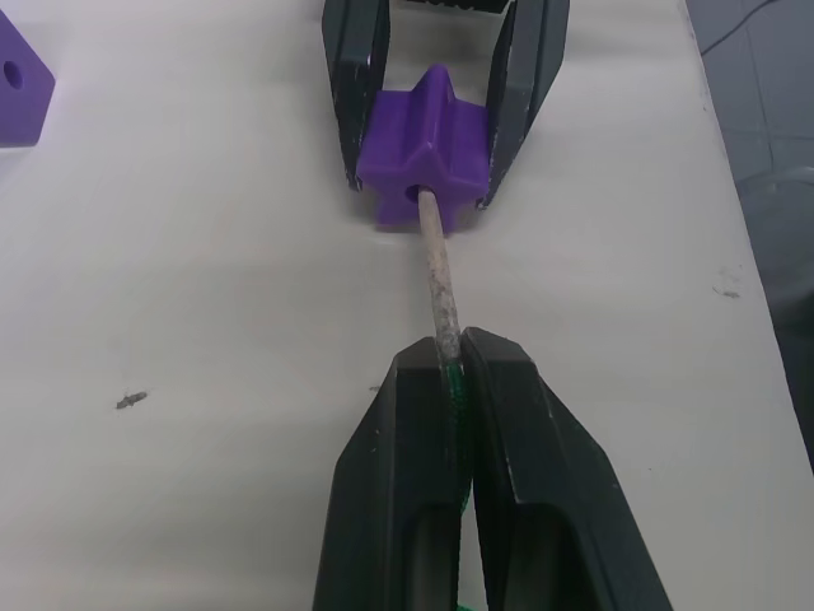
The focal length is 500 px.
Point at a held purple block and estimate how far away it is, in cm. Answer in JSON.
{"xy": [422, 152], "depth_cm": 11.1}
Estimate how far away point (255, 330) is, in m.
0.124
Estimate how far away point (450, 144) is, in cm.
11.7
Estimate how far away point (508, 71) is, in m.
0.118
